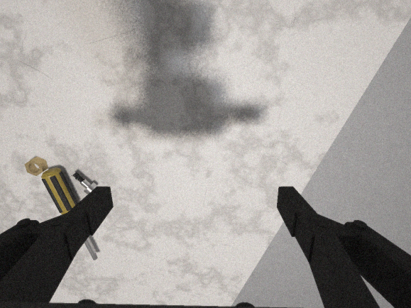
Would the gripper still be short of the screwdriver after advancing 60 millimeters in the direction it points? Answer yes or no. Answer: yes
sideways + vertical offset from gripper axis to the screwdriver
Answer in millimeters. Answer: left by 169 millimeters, down by 75 millimeters
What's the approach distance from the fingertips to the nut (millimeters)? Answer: approximately 125 millimeters
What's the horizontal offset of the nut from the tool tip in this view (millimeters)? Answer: left by 209 millimeters
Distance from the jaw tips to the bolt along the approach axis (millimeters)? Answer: approximately 123 millimeters
